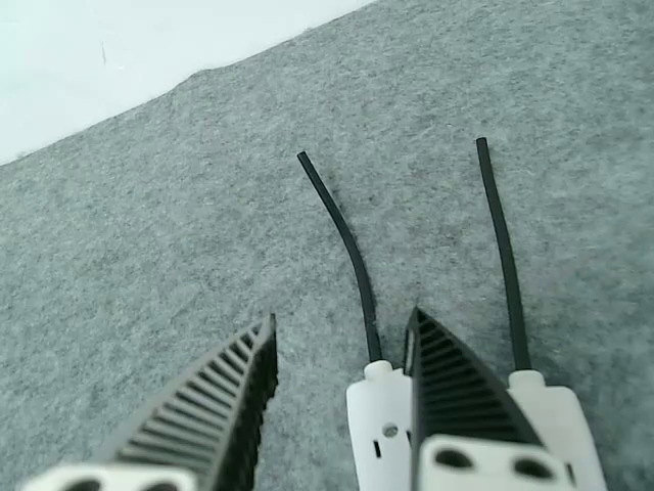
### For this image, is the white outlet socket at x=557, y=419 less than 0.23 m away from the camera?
Yes

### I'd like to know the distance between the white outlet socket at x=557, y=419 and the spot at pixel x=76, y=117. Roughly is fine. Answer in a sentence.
It's about 0.45 m.

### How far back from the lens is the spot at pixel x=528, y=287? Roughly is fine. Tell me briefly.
Roughly 0.20 m.

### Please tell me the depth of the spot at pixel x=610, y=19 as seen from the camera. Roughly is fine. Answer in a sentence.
Its depth is about 0.28 m.

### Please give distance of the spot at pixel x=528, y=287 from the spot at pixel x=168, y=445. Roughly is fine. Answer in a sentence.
That's roughly 0.16 m.

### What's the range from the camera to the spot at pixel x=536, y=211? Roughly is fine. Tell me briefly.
Approximately 0.22 m.

